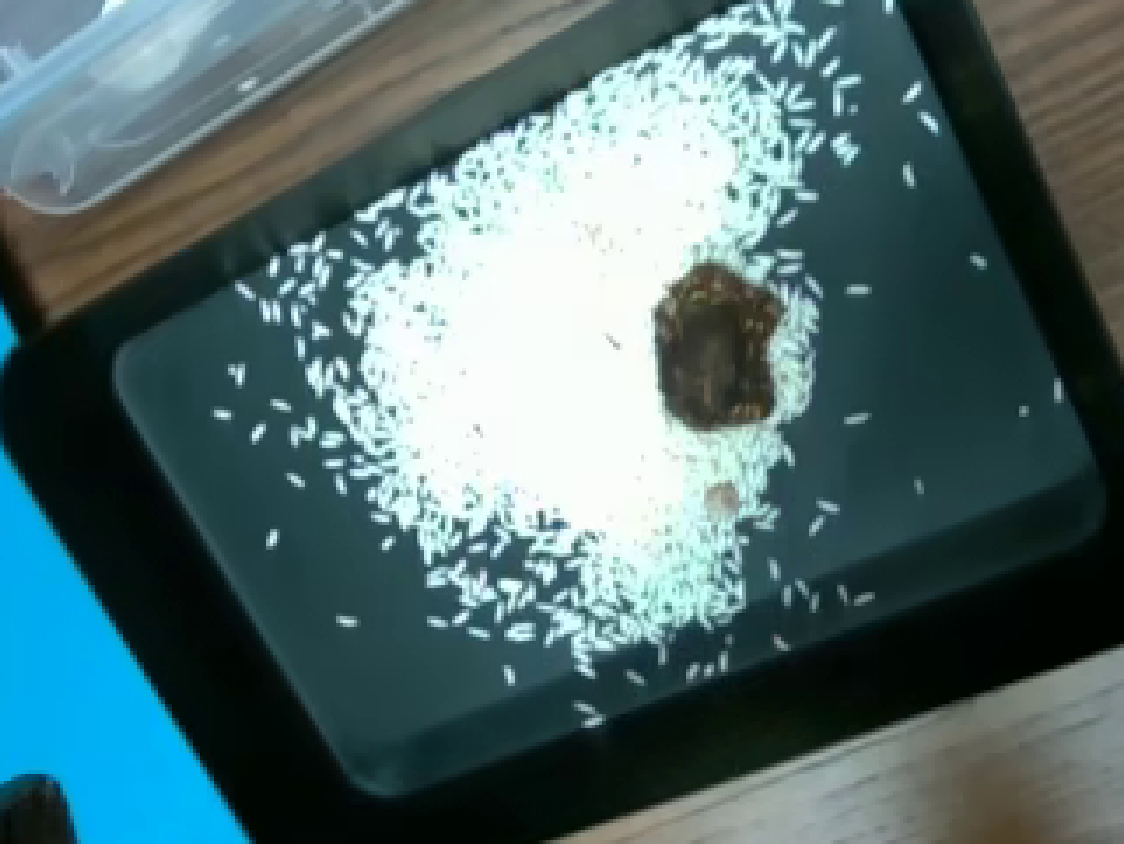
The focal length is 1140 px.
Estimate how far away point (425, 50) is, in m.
0.304
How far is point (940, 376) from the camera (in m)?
0.303
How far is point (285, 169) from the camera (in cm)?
32.0
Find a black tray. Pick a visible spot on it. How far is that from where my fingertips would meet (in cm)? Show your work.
Where the fingertips would meet: at (614, 843), depth ≈ 9.5 cm
Black tray: at (397, 768), depth ≈ 36.9 cm
Ahead = object depth - fingertip depth = 36.9 - 9.5 = 27.4 cm
Right of the fingertips ≈ -7.1 cm
Down from the fingertips ≈ 7.7 cm
Total distance = sqrt(ahead^2 + right^2 + down^2) = sqrt(27.4^2 + (-7.1)^2 + 7.7^2) = 29.3 cm
